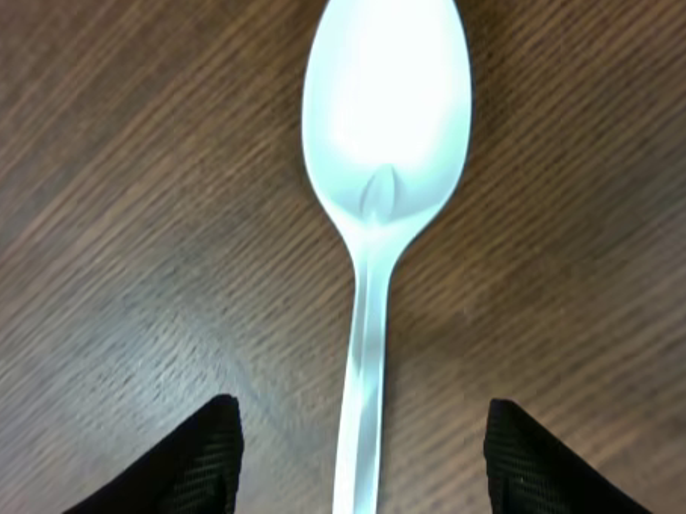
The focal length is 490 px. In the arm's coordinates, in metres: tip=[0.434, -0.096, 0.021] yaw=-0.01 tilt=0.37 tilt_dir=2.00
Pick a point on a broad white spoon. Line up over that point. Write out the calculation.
Broad white spoon: pixel (389, 70)
Going straight down, the gripper lands at: (381, 368)
Gap right in the image ≈ 0.002 m
Gap up in the image ≈ 0.071 m
Image right, in the arm's axes = (cos(yaw), sin(yaw)) = (cos(-0.01), sin(-0.01)) = (1.000, -0.010)
Image up, in the arm's axes = (-sin(yaw), cos(yaw)) = (0.010, 1.000)
Move = gap right × image right + gap up × image up = 0.002 × (1.000, -0.010) + 0.071 × (0.010, 1.000) = (0.003, 0.071) m
New position = tip + move = (0.434, -0.096) + (0.003, 0.071) = (0.437, -0.025) m
Length of the move = √(0.003² + 0.071²) = 0.071 m
Lined up to begin with (within 0.02 m)? 0.071 ≥ 0.02, so no
